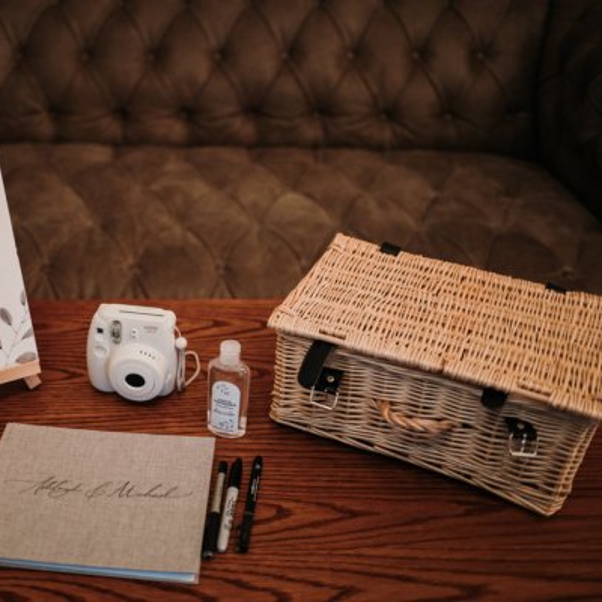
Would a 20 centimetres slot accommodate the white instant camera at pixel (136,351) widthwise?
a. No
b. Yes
b
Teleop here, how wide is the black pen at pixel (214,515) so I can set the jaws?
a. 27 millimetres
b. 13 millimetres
b
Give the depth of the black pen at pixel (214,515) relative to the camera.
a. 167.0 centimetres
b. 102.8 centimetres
b
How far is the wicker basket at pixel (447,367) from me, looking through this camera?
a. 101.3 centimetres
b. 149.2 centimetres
a
